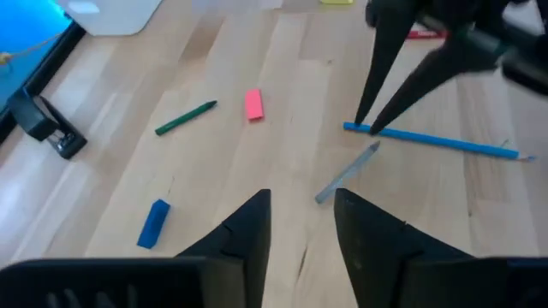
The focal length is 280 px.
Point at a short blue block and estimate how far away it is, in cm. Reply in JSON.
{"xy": [151, 231], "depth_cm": 28.2}
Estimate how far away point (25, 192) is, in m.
0.362
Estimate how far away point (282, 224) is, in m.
0.272
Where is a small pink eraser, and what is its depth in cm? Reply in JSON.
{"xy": [253, 102], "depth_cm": 34.9}
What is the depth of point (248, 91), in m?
0.368
